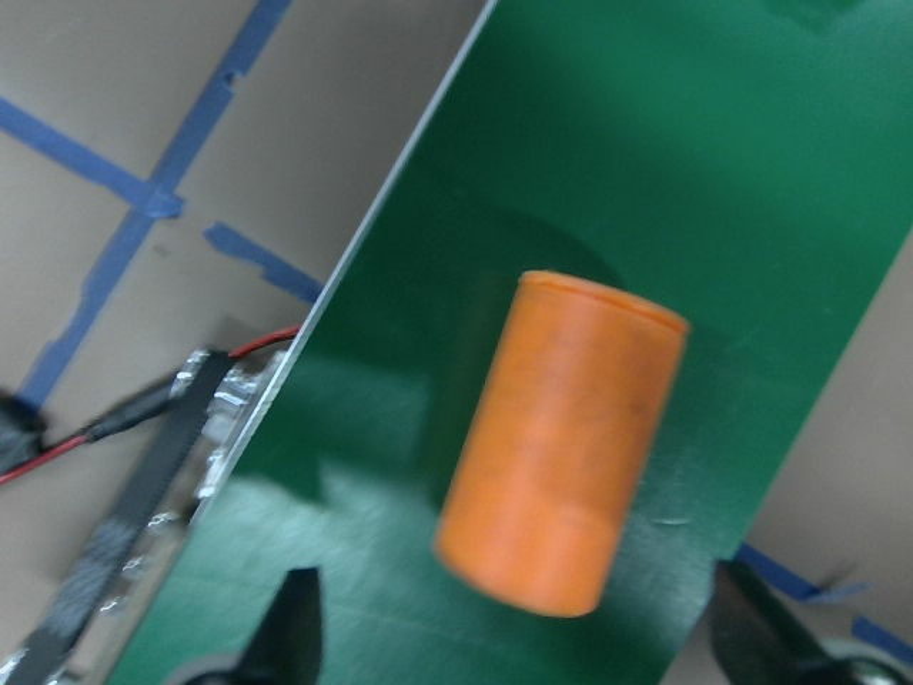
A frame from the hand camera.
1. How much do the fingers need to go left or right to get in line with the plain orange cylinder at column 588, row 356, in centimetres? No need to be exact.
Right 2 centimetres
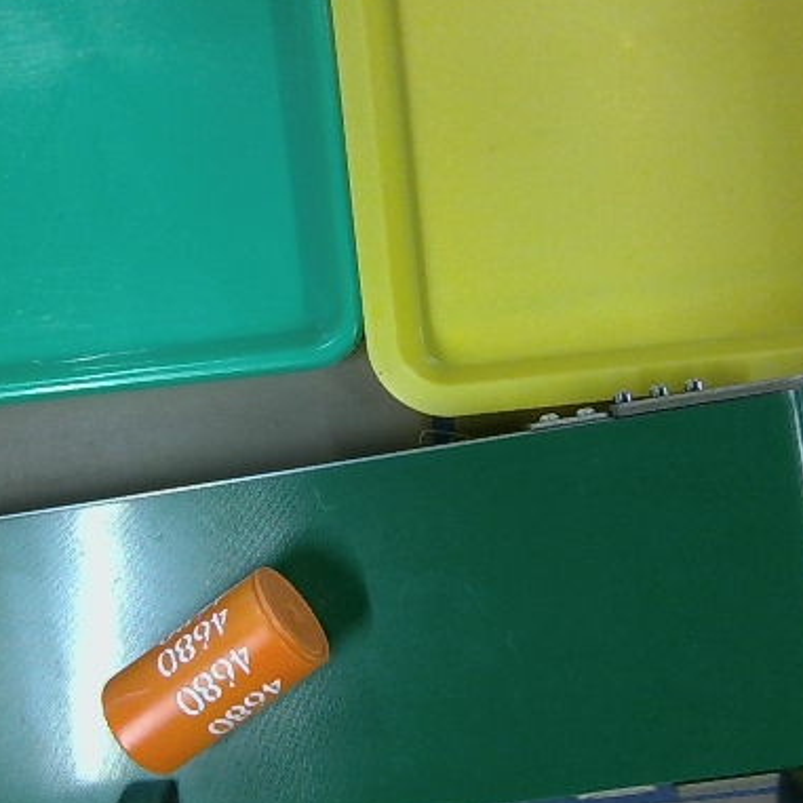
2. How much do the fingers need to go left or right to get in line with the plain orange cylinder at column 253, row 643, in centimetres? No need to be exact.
Left 7 centimetres
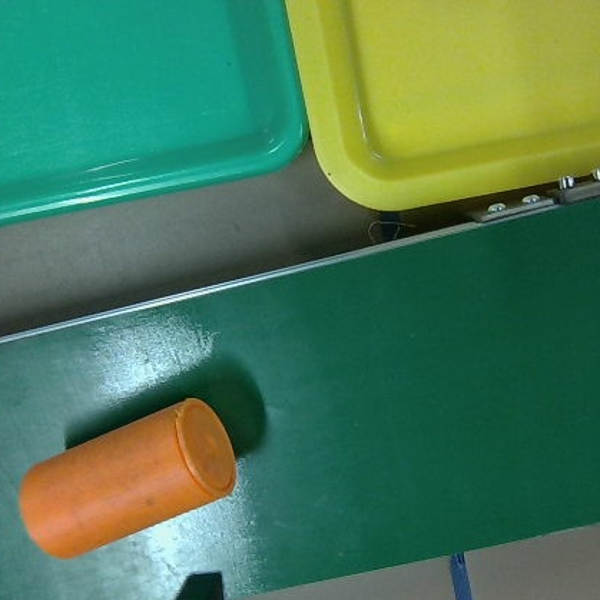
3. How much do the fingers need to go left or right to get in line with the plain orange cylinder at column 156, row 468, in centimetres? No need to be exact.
Left 10 centimetres
